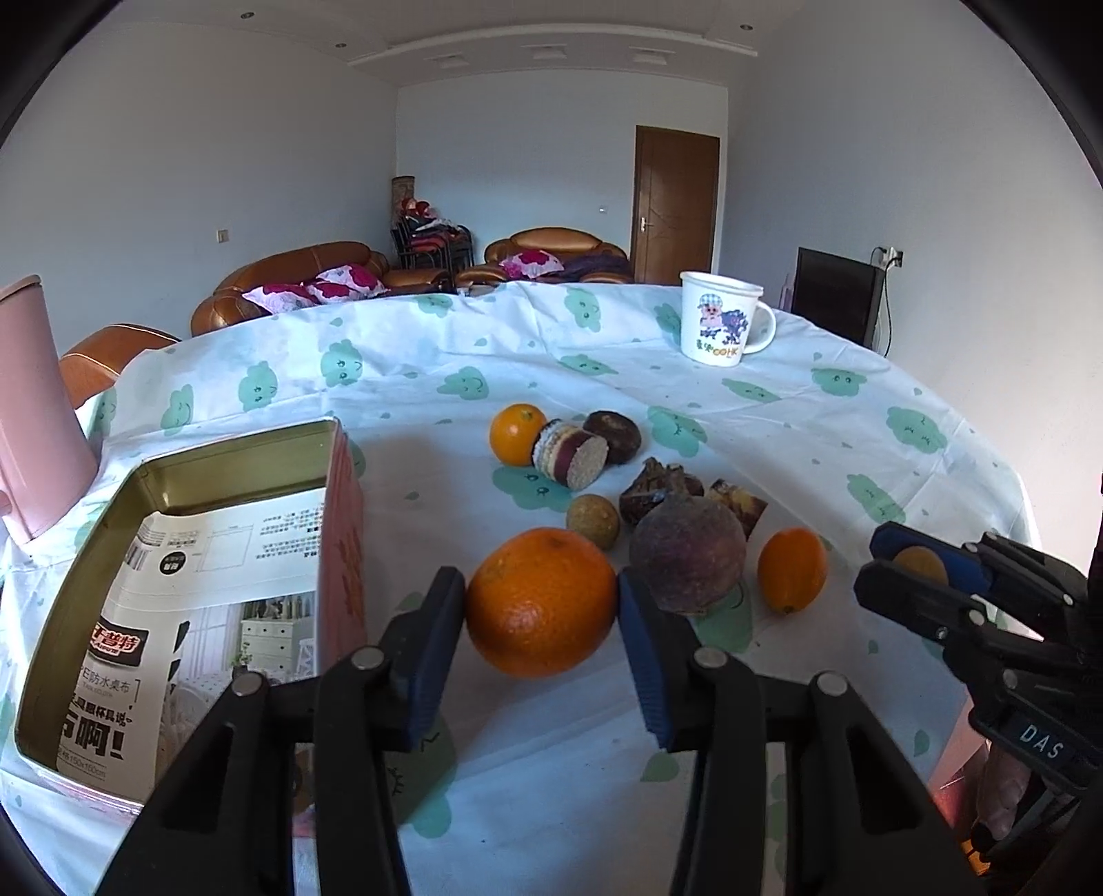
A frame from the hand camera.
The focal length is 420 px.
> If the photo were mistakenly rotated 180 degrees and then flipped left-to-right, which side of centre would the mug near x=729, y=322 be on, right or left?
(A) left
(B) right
(B)
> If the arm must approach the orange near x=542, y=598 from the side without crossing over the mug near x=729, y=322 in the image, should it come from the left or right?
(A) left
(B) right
(A)
